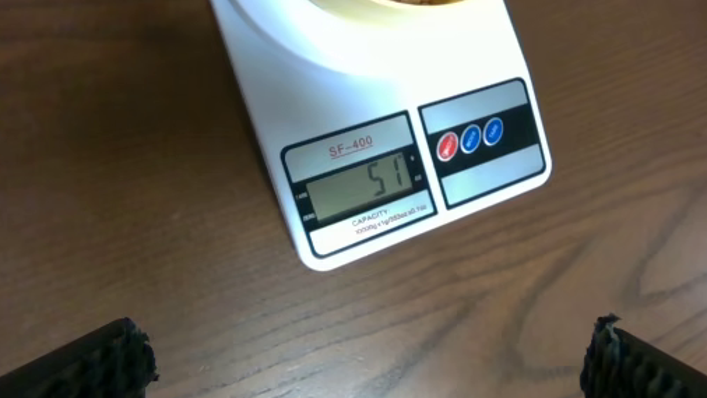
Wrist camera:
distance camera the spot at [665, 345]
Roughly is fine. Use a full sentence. Measured from the camera, the spot at [665, 345] is 28 cm away.
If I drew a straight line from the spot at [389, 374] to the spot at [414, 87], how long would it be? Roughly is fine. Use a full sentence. The spot at [414, 87] lies at a distance from the spot at [389, 374] of about 15 cm.
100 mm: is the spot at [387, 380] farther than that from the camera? Yes.
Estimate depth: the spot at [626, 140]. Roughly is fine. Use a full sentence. From where the picture was taken, the spot at [626, 140] is about 29 cm away.
